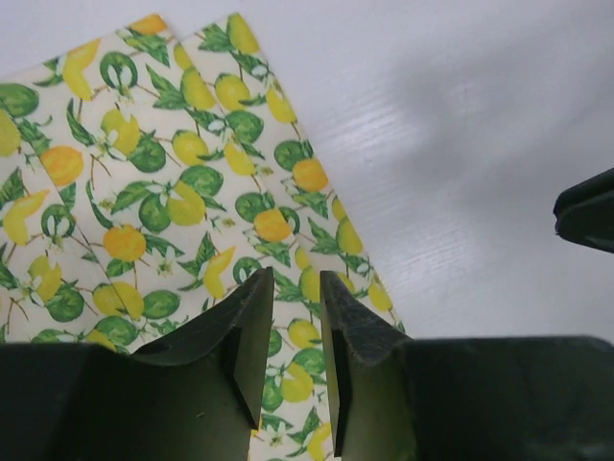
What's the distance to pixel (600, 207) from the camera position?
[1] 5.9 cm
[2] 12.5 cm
2
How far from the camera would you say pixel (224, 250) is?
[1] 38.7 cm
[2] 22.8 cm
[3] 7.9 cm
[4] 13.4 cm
2
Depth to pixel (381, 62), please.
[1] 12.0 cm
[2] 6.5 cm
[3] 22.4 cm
3
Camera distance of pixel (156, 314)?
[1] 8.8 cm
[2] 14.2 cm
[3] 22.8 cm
3
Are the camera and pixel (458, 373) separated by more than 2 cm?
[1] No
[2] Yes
2
